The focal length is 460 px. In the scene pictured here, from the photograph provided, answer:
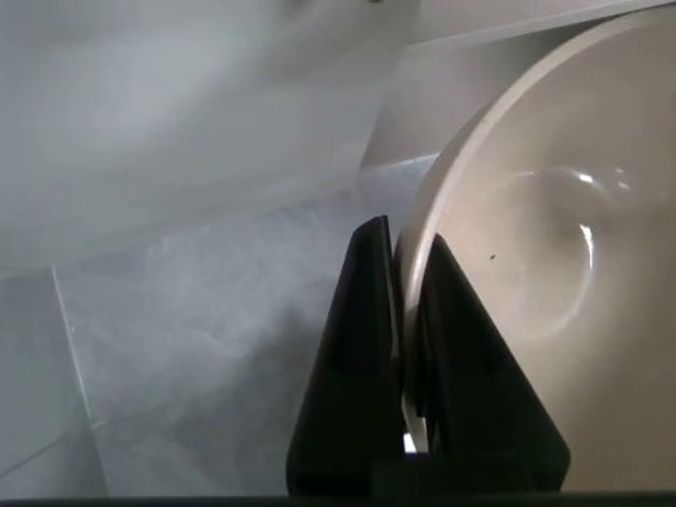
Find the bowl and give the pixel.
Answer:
(618,282)

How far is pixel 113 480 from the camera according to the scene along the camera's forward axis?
660 millimetres

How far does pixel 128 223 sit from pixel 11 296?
0.589ft

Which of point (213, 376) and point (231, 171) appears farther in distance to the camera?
point (213, 376)

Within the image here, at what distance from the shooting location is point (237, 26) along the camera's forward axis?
0.666 ft

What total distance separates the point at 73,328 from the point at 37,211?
0.329 metres

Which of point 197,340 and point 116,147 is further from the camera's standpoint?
point 197,340

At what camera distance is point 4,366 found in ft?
1.647

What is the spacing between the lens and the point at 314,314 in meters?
0.682

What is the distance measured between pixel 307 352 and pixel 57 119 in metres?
0.498

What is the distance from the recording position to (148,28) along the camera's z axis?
0.624 feet

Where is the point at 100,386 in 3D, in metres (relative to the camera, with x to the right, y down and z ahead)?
(-0.334, 0.188, 0.661)

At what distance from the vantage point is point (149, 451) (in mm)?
666

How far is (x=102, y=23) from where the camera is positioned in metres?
0.181

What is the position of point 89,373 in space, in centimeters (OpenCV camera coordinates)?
(-34.6, 16.9, 65.4)

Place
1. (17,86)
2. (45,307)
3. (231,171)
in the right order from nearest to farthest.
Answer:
1. (17,86)
2. (231,171)
3. (45,307)

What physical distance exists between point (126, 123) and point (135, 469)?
0.574 m

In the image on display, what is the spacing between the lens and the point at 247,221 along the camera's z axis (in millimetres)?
669
